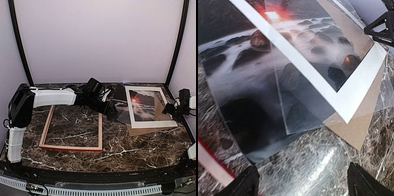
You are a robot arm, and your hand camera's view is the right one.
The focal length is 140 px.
1. What depth does the camera see the spot at pixel (380, 50) at? Reply in plain English.
About 13.7 inches from the camera.
2. Guess how far the spot at pixel (375, 188) is from the lens. Reply in plain English.
2.1 inches.
3. Which has the larger depth value, the spot at pixel (355, 145) or the spot at pixel (365, 41)? Reply in plain English.
Looks like the spot at pixel (365, 41).
4. Report the depth value at the spot at pixel (260, 112). Reply in plain English.
7.1 inches.
5. please estimate depth for the spot at pixel (262, 93)
Reply in plain English.
Maybe 7.4 inches.
6. the depth at the spot at pixel (301, 27)? Reply in plain English.
Roughly 9.9 inches from the viewpoint.
7. The spot at pixel (365, 41) is how far from the spot at pixel (355, 145)? Reply in plain English.
Straight line: 10.6 inches.
